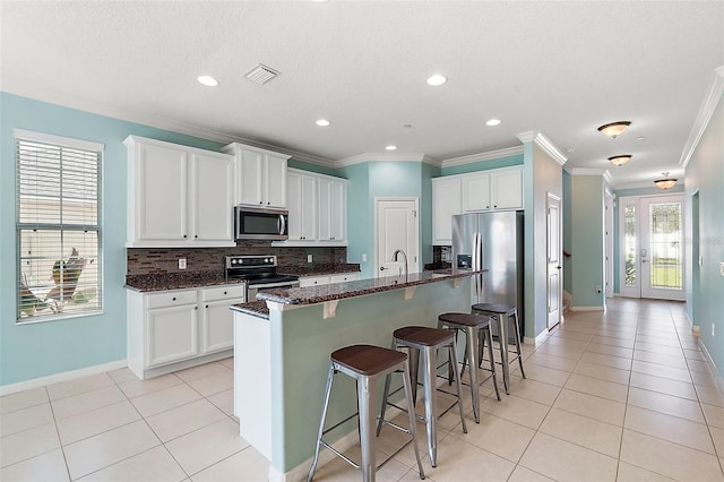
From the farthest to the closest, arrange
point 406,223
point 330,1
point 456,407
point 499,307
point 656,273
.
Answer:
point 656,273, point 406,223, point 499,307, point 456,407, point 330,1

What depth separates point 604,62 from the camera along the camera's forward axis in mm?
2525

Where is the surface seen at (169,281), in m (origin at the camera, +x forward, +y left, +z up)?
(3.64, 2.05, -0.43)

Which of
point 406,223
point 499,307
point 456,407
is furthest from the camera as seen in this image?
point 406,223

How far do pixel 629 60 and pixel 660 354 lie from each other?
3301mm

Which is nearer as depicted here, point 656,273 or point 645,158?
point 645,158

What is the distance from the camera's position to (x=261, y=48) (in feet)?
7.74

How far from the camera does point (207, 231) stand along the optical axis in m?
3.88

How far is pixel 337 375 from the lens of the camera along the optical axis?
2.16 meters

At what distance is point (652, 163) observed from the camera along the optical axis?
5848 mm

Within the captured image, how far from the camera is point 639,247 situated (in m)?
7.73

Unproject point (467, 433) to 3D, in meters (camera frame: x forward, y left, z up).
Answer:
(2.32, -0.72, -1.31)

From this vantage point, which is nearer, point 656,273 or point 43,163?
point 43,163

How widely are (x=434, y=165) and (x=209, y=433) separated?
4.74 metres

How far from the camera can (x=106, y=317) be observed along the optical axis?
3.45m

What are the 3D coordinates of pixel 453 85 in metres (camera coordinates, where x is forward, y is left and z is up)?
(2.91, -0.78, 1.32)

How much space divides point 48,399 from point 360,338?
8.87 feet

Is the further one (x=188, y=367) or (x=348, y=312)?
(x=188, y=367)

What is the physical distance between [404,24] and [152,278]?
3.42m

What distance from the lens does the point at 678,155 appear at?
5281 millimetres

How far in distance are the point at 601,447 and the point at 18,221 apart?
4.81 m

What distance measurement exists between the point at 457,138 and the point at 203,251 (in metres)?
3.50

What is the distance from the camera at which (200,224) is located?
3.82 metres
